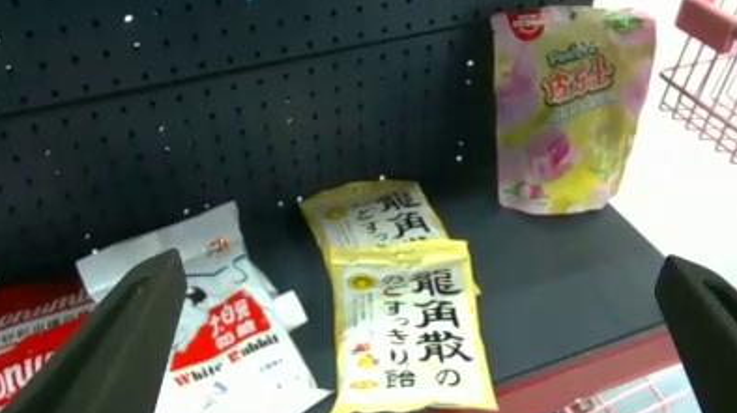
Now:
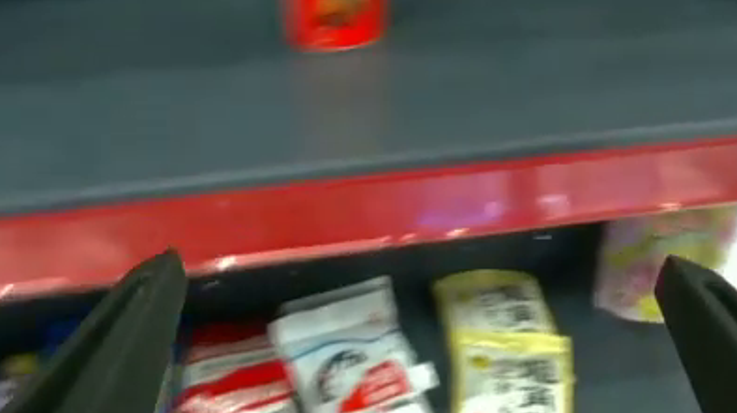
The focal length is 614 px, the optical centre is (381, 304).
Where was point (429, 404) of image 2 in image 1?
[294, 344]
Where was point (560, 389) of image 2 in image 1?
[463, 300]
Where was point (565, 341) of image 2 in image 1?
[462, 245]
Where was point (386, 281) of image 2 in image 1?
[231, 206]
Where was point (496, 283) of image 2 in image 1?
[374, 193]
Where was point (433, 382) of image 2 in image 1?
[298, 316]
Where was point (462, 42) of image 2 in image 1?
out of view
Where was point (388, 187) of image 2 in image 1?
out of view
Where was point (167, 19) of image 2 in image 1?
out of view
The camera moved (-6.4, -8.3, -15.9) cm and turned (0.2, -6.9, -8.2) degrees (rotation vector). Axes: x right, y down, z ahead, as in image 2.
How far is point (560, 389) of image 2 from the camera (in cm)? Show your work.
Same point in image 1: (463, 300)
Lens distortion: small
Without the rotation = (463, 300) rotated by (-0.2, 6.9, 8.2) degrees = (539, 319)
Parallax in y = 319 − 389 = -70 px
Pixels from centre = 319 − 304 = 15 px
Depth = (focal length × move down − pixels from centre × move ahead) ÷ parallax = (614 × (-8.3) − 15 × (-15.9)) ÷ (-70) = (-5096.2 − (-238.5)) ÷ (-70) = -4857.7 ÷ (-70) = 69.4 cm
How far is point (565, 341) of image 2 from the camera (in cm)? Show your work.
Same point in image 1: (462, 245)
Lens distortion: small
Without the rotation = (462, 245) rotated by (-0.2, 6.9, 8.2) degrees = (546, 264)
Parallax in y = 264 − 341 = -77 px
Pixels from centre = 264 − 304 = -40 px
Depth = (focal length × move down − pixels from centre × move ahead) ÷ parallax = (614 × (-8.3) − (-40) × (-15.9)) ÷ (-77) = (-5096.2 − 636) ÷ (-77) = -5732.2 ÷ (-77) = 74.4 cm
